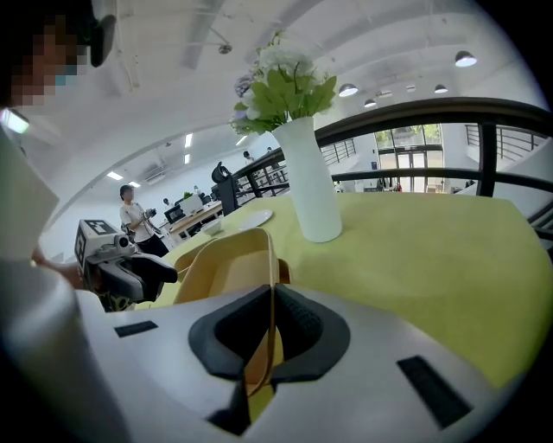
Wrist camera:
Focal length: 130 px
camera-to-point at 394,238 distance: 0.187 metres
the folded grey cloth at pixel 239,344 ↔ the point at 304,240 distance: not in frame
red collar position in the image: not in view
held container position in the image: 226,264
